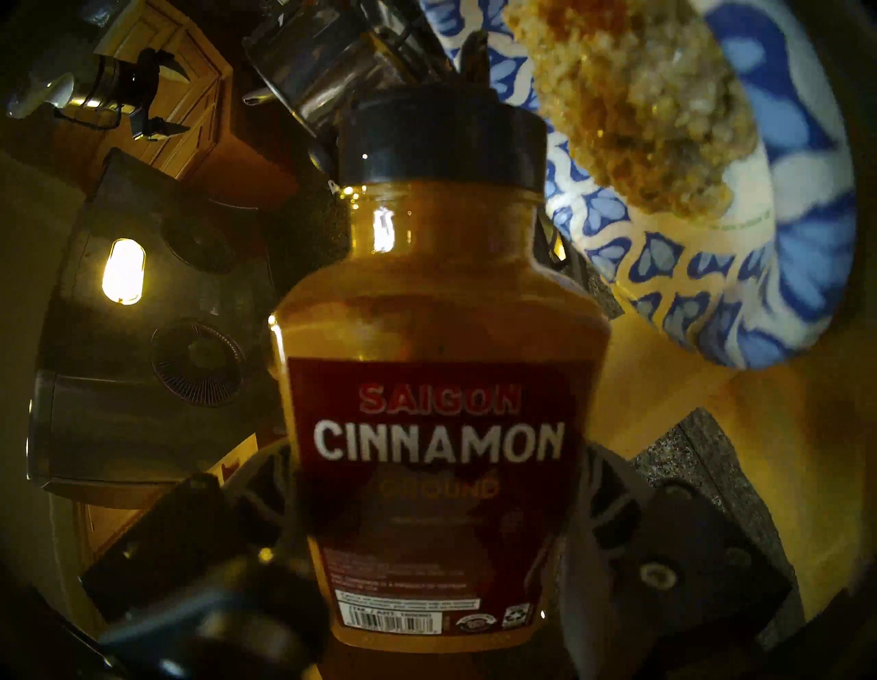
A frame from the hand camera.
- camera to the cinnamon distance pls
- 2.7 inches
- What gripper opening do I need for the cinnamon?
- 2.9 inches
